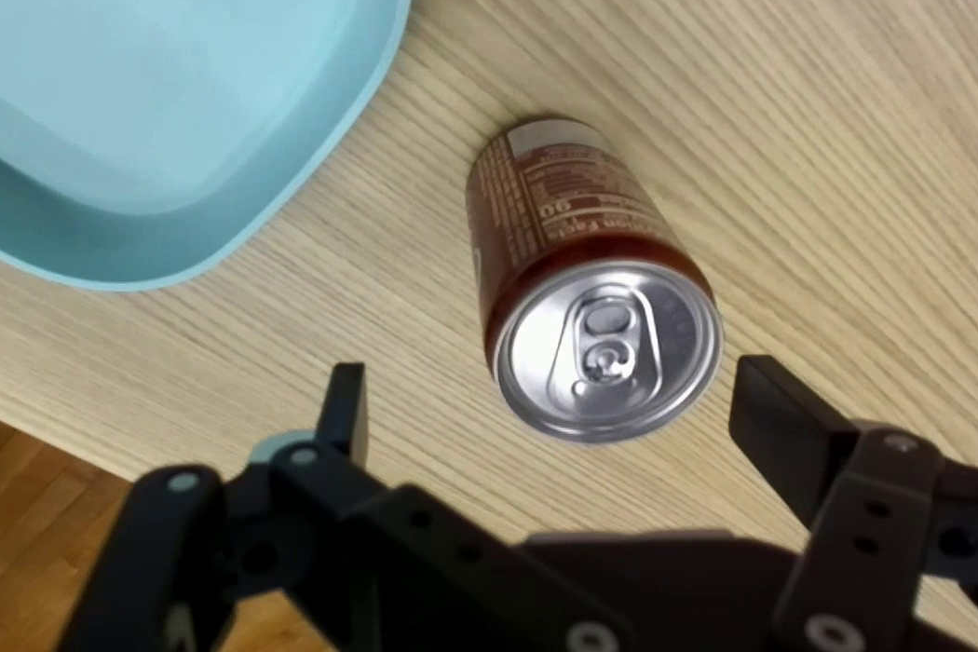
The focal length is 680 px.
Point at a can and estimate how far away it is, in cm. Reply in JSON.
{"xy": [596, 296], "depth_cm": 15.4}
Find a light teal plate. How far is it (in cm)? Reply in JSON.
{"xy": [95, 119], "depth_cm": 22.8}
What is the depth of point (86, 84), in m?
0.222
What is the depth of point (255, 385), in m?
0.290
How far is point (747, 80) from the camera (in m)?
0.223
